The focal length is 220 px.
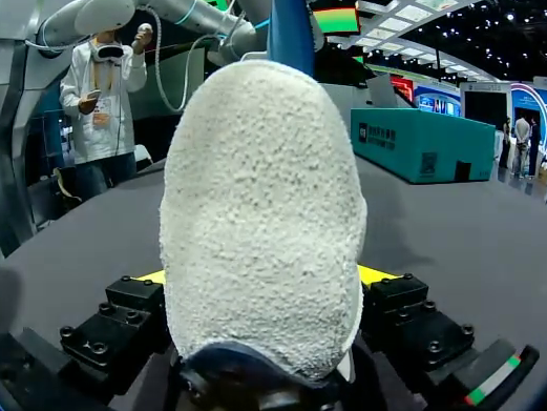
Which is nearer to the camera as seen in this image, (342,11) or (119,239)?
(119,239)

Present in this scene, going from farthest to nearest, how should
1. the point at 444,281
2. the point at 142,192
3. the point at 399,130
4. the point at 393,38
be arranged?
1. the point at 393,38
2. the point at 399,130
3. the point at 142,192
4. the point at 444,281

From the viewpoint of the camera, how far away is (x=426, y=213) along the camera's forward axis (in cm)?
25.1

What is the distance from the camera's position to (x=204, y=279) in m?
0.053

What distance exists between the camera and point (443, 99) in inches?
197.78

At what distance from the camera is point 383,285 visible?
0.077m

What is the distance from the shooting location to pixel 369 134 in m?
0.534

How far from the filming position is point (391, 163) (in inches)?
17.16

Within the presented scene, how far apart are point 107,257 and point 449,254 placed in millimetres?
340

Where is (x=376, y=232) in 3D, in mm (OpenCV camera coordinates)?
(111, 31, 222)

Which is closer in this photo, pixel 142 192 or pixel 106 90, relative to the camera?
pixel 142 192

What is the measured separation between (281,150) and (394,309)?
6.8 centimetres

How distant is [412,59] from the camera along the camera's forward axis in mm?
5068

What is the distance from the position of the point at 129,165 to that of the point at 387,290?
1.198m

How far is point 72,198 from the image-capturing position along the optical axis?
1.043 meters

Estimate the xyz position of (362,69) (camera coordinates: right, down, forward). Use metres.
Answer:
(1.107, -1.609, 2.176)

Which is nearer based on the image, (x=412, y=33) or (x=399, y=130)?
(x=399, y=130)

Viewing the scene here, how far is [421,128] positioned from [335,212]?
39.0 centimetres

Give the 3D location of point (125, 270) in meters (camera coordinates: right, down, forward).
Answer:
(-0.130, 0.061, 0.161)

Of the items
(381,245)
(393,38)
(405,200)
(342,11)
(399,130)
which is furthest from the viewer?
(393,38)

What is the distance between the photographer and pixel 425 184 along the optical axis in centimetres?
36.3

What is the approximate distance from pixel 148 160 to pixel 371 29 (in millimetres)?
7266

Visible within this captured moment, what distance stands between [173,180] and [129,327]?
52 millimetres
